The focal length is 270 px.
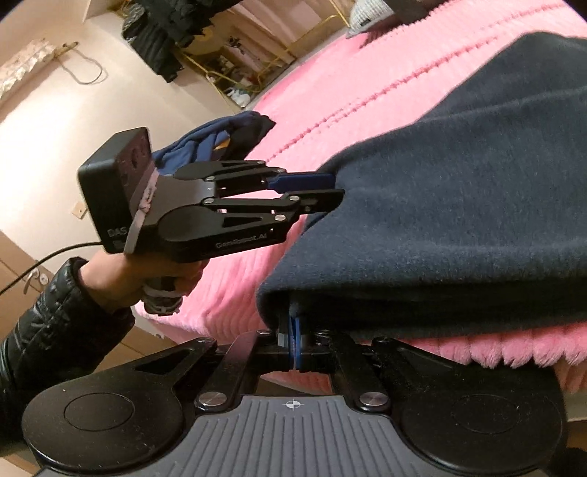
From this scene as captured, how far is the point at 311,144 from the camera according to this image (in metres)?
0.430

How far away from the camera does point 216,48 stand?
5.150 ft

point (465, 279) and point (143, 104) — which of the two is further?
point (143, 104)

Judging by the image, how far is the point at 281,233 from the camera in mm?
200

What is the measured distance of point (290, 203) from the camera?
20.8 centimetres

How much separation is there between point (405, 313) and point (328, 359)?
50 millimetres

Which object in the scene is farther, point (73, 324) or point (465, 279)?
point (73, 324)

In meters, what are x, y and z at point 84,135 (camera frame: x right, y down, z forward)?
(-1.338, -0.743, 1.293)

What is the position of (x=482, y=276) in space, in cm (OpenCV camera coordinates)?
(7.9, 1.1, 9.4)

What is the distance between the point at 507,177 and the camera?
112mm

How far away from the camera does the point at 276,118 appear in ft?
2.522

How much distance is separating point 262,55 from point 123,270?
2262mm

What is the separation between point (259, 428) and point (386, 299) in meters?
0.089

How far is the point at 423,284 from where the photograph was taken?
4.40 inches

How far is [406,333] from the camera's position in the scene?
0.395 ft

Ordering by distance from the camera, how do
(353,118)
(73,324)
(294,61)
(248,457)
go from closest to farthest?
(248,457) < (73,324) < (353,118) < (294,61)

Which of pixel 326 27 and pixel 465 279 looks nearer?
pixel 465 279

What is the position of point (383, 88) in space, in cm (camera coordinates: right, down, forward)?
(14.4, -25.0, 35.7)

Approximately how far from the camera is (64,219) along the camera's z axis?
1266 mm

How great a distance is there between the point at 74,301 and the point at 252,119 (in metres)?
0.671

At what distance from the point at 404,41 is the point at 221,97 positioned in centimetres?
166.9

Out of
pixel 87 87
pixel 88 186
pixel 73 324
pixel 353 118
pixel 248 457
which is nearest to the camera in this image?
pixel 248 457

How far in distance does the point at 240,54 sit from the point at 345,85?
6.034 feet
